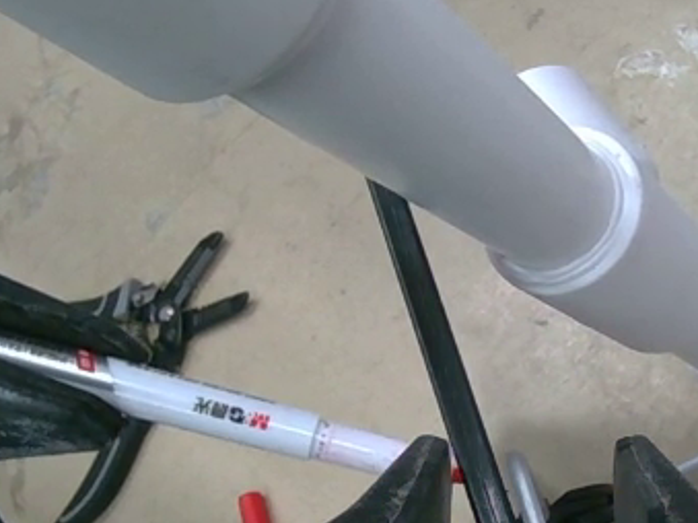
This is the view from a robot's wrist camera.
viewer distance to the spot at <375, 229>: 0.432 m.
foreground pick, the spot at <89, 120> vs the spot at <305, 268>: The spot at <305, 268>.
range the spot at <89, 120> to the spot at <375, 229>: 0.231 m.
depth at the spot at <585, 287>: 0.161 m.
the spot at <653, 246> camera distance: 0.168 m.
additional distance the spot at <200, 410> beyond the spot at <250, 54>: 0.089 m.
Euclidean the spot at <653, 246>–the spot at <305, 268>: 0.293 m.
